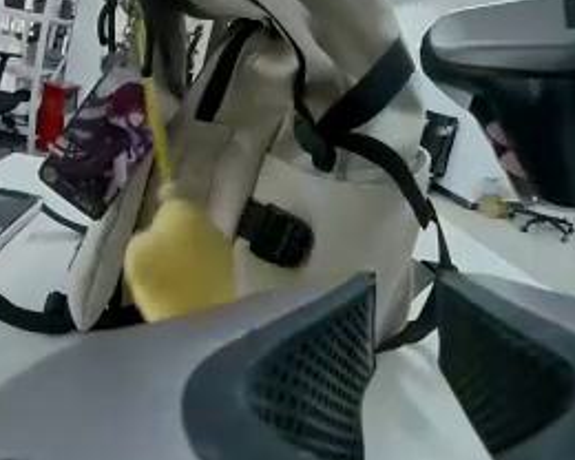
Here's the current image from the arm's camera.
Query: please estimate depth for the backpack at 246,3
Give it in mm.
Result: 176
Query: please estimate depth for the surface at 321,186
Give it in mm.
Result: 204
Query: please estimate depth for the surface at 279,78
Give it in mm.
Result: 197
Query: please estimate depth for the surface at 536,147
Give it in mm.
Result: 119
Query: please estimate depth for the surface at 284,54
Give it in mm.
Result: 192
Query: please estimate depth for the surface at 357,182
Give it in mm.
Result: 201
